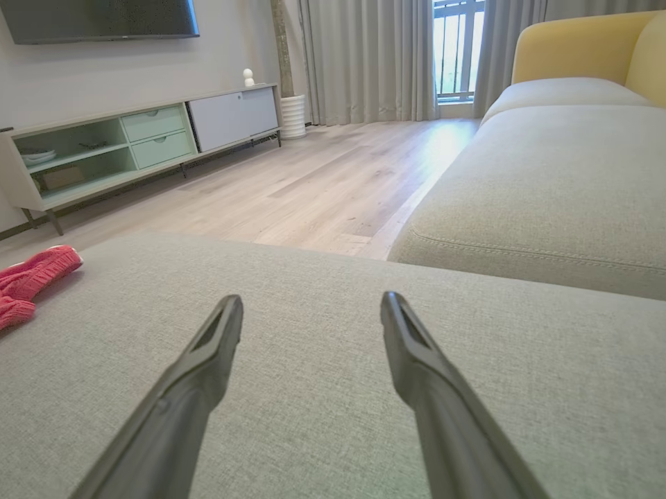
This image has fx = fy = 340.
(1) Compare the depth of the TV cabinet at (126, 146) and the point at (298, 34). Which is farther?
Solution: the point at (298, 34)
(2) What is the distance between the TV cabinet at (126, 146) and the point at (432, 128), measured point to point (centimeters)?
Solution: 231.6 centimeters
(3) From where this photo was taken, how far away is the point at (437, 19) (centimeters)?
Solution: 319.7 centimeters
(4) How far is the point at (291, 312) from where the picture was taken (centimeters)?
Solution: 27.2 centimeters
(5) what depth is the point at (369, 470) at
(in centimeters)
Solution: 15.1 centimeters
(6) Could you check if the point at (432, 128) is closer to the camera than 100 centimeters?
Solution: no
